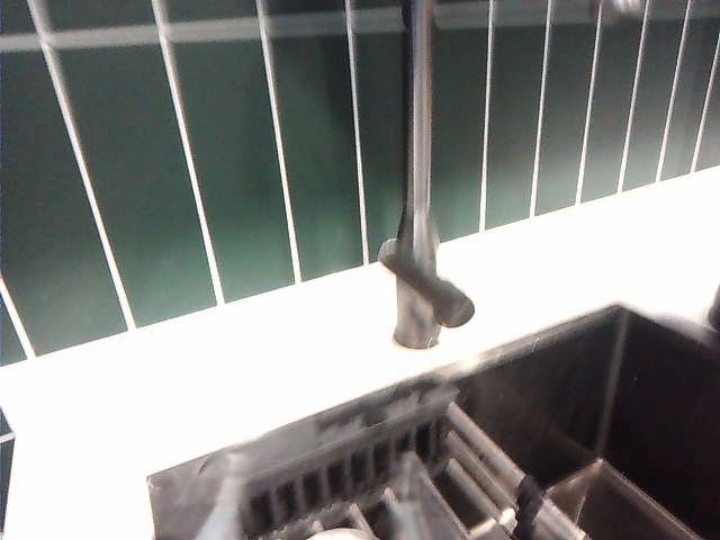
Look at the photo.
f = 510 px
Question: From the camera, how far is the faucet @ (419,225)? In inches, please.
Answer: around 17.7 inches

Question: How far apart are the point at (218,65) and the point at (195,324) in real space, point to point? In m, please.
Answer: around 0.226 meters

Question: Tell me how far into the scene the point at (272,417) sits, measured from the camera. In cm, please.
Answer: around 42.2 centimeters

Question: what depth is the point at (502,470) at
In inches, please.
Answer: around 14.8 inches

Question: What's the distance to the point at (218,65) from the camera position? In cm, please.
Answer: around 41.0 centimeters

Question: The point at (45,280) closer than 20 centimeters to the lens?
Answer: no

